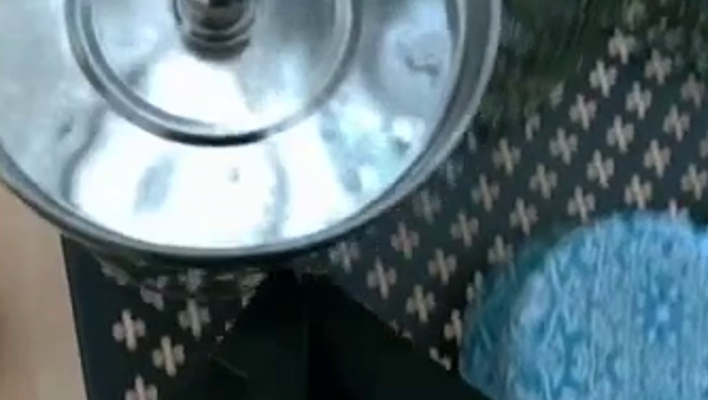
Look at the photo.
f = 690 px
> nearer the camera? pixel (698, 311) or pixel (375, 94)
Closer: pixel (375, 94)
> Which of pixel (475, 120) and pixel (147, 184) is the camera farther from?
It would be pixel (475, 120).
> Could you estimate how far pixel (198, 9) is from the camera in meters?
Around 0.085 m.
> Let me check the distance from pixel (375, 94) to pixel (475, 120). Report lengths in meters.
roughly 0.100 m
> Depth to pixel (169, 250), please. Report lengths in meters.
The camera is 0.082 m from pixel (169, 250).
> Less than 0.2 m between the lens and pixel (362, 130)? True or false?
True.
